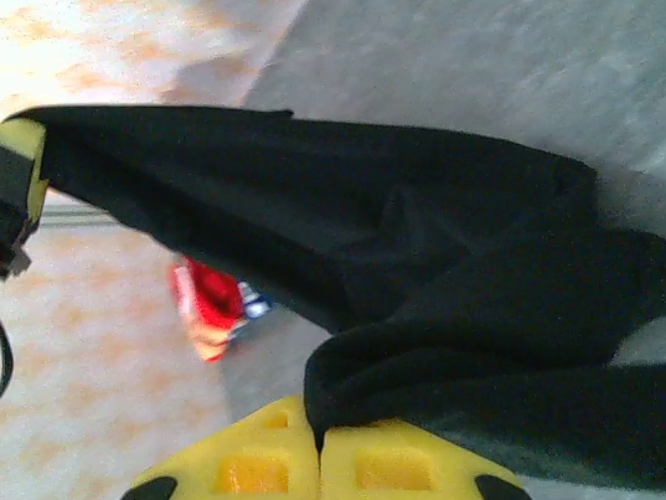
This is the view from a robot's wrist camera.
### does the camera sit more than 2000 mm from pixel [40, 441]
No

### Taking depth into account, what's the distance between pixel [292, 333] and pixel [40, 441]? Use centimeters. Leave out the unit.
45.7

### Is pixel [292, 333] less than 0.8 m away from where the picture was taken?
Yes

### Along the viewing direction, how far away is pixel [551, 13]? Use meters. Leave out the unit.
0.340

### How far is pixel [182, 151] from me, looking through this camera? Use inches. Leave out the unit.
12.8

